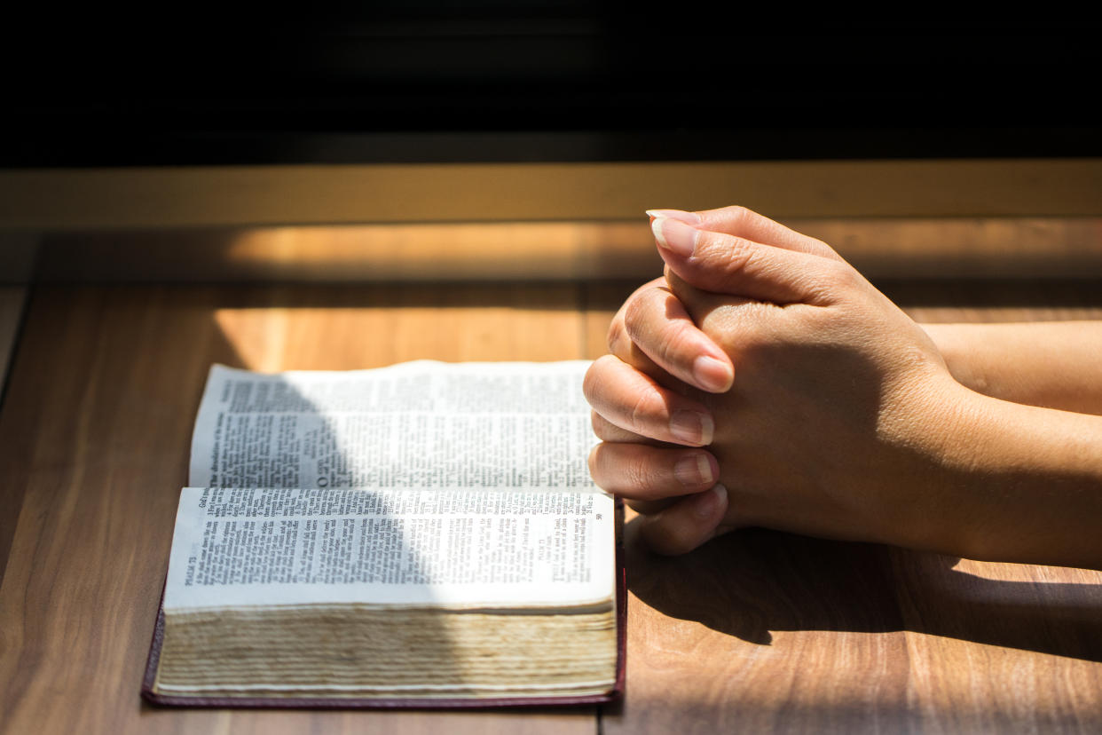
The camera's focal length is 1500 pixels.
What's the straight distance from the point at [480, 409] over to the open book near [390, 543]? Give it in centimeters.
About 7.6 centimetres.
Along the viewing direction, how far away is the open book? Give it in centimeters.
About 49.3 centimetres.
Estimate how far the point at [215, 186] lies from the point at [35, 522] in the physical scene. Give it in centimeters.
About 16.5 centimetres.
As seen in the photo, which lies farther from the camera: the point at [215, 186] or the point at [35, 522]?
The point at [215, 186].
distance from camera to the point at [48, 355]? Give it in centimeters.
About 59.2 centimetres.
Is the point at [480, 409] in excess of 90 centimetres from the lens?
No.
